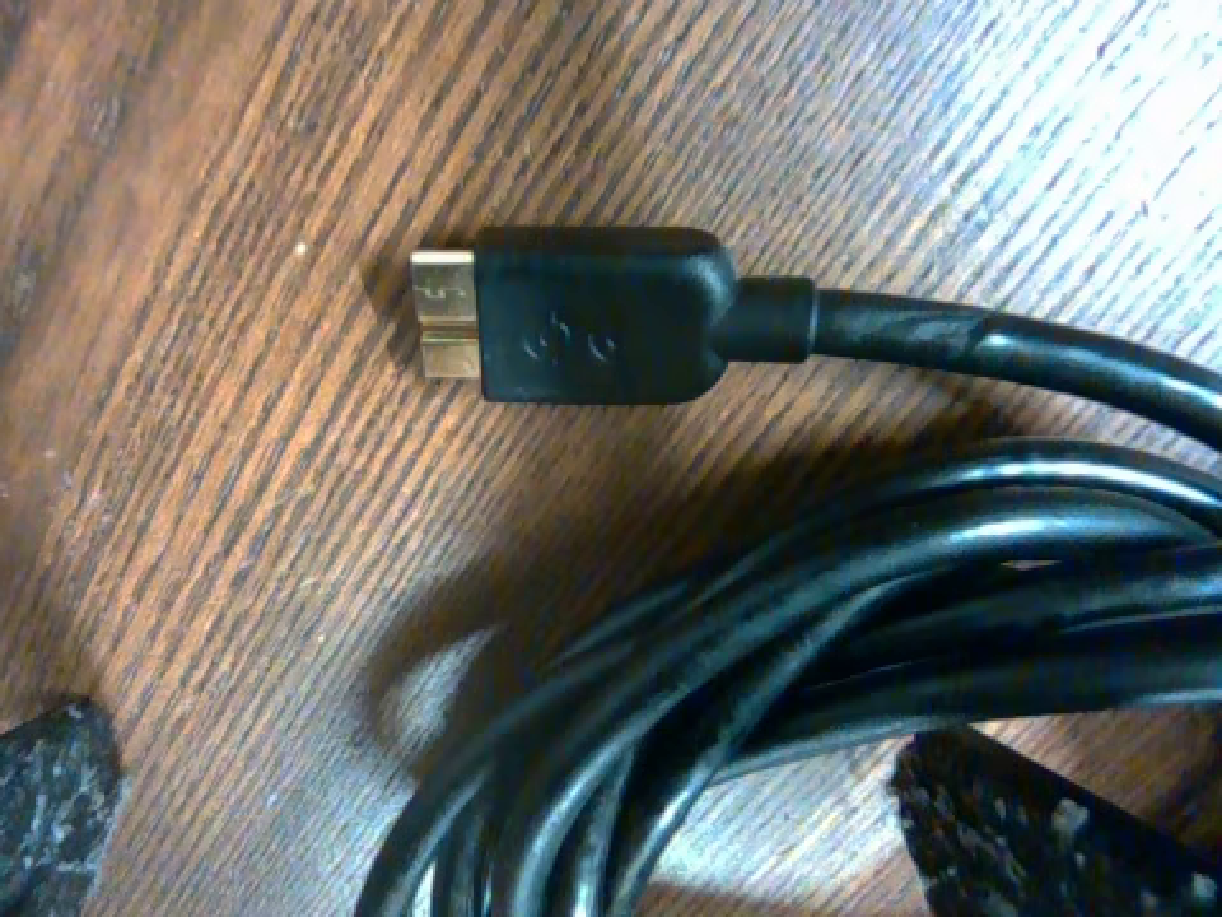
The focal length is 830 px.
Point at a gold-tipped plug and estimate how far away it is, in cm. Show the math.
Pixel: (441, 268)
Endpoints: (440, 251), (450, 378)
Apparent size = √((450 - 440)² + (378 - 251)²) = 127 px
Real size ≈ 1.2 cm
Distance from the camera = focal length × real size / apparent size = 830 × 1.2 / 127 = 7.8 cm
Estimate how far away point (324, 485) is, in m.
0.09
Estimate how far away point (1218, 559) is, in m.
0.07
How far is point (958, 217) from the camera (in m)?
0.08
